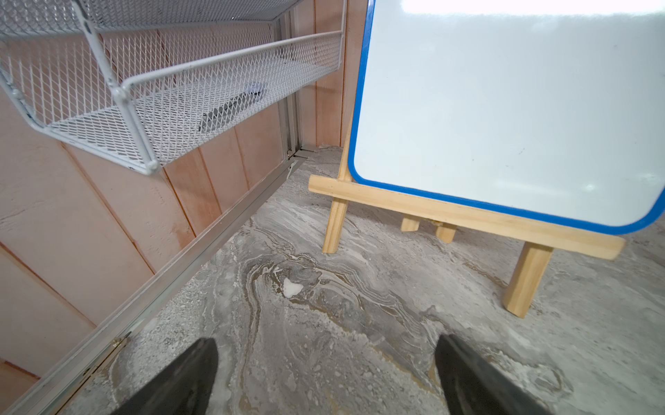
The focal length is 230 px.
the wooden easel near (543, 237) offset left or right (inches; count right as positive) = +5.9
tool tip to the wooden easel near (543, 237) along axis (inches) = 2.9
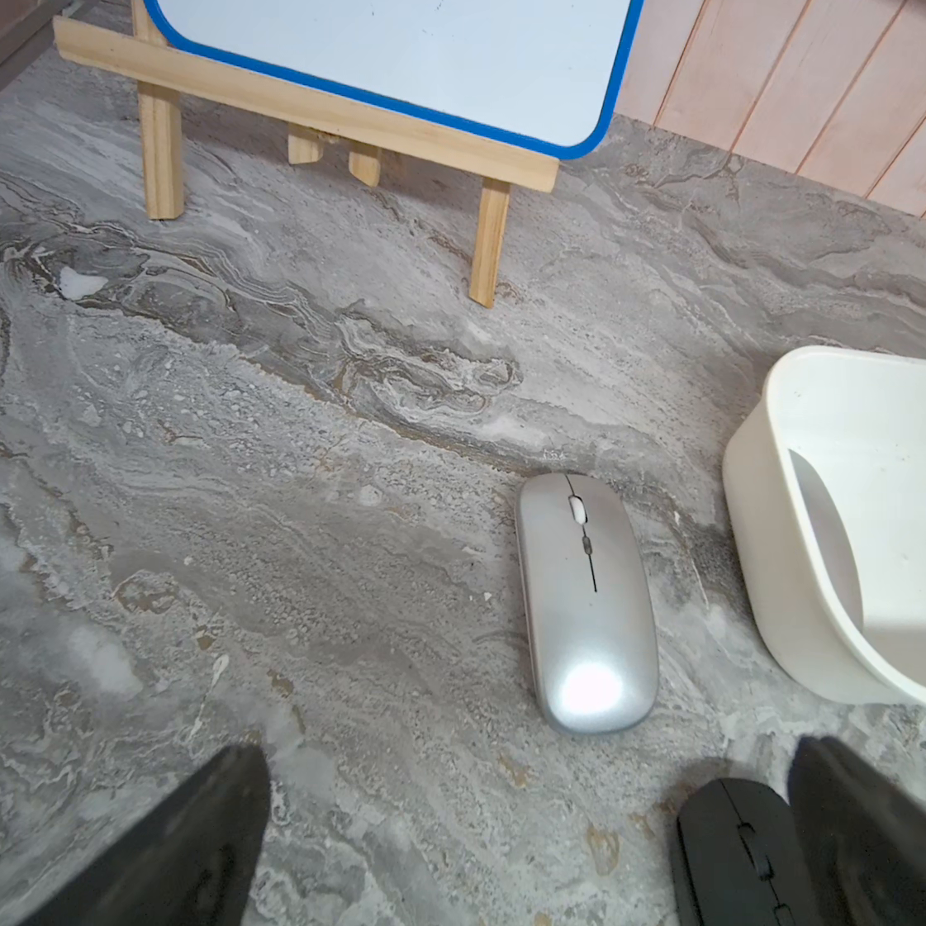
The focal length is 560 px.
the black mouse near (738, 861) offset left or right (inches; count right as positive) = +3.0
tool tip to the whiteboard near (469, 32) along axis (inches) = 9.2
